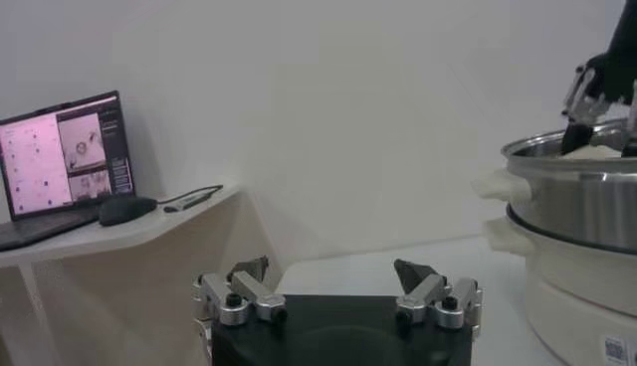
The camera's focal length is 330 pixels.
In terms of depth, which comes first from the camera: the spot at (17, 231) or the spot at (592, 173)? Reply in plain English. Comparing how far the spot at (17, 231) and the spot at (592, 173) are from the camera, the nearer is the spot at (592, 173).
